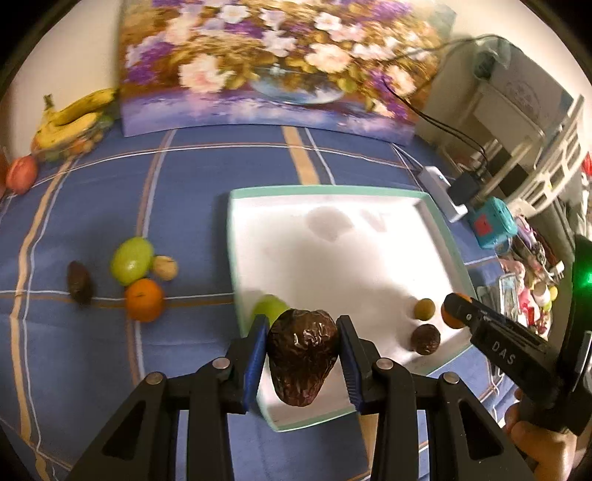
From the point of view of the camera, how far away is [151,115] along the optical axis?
260 mm

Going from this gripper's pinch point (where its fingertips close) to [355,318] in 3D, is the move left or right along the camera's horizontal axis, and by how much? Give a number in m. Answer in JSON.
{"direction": "right", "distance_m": 0.057}

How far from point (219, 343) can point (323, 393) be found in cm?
10.3

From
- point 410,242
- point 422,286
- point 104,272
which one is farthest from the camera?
point 410,242

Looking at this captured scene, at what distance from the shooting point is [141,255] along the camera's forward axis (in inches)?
6.77

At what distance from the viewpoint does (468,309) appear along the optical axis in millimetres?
141

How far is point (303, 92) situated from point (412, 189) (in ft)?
0.839

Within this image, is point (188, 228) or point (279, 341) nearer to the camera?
point (279, 341)

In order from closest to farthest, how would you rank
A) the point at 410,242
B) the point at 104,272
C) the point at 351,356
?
1. the point at 351,356
2. the point at 104,272
3. the point at 410,242

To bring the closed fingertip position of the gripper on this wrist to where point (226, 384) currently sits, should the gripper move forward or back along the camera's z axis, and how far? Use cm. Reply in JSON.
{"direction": "back", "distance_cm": 6.5}

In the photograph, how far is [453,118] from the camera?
434 mm

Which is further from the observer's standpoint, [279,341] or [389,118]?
[389,118]

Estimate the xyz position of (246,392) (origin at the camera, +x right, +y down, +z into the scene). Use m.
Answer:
(-0.017, 0.043, 0.064)

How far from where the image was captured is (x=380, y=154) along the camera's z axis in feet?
1.263

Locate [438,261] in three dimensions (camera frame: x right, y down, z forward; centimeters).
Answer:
(20.1, 0.1, 28.6)

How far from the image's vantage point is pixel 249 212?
24.6cm

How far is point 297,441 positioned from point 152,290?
7.23 inches

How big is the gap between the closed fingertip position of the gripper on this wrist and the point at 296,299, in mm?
85

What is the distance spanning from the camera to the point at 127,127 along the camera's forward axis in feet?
0.839

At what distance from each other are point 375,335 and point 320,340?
148 mm

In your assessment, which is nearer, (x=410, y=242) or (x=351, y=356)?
(x=351, y=356)

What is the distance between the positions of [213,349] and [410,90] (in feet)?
1.747

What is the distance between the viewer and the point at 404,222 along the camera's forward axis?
0.301m

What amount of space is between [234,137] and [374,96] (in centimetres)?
26.9

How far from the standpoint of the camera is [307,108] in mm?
334

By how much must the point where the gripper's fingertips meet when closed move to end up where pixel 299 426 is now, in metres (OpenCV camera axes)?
(0.000, 0.092, 0.009)

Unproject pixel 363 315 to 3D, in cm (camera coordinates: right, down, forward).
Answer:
(6.6, 5.7, 22.4)
